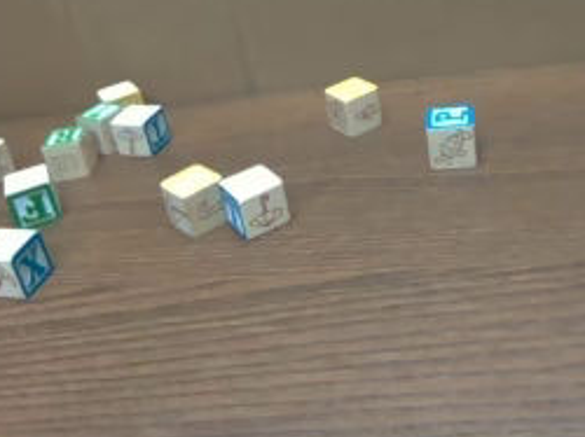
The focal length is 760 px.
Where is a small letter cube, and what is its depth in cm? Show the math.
Pixel: (190, 192)
Opposite edges: (185, 170), (205, 230)
Size in pixels = √((205 - 185)² + (230 - 170)²) = 63 px
Real size ≈ 3.9 cm
Distance = focal length · real size / size in pixels = 760 · 3.9 / 63 = 47.0 cm
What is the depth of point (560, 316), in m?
0.354
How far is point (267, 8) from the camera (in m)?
0.625
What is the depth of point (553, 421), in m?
0.303
